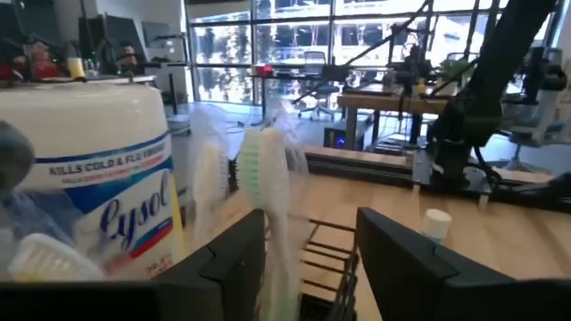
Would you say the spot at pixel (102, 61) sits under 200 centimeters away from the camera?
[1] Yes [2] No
2
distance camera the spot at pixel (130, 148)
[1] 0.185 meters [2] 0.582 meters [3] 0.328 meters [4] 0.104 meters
1
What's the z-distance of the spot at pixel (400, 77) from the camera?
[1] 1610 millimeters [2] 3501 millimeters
1
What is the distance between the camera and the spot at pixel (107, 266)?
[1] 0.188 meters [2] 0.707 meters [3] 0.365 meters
1
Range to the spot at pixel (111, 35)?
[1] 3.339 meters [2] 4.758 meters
1
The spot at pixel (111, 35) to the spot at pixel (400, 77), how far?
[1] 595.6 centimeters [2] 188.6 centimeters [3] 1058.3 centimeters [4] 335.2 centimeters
4
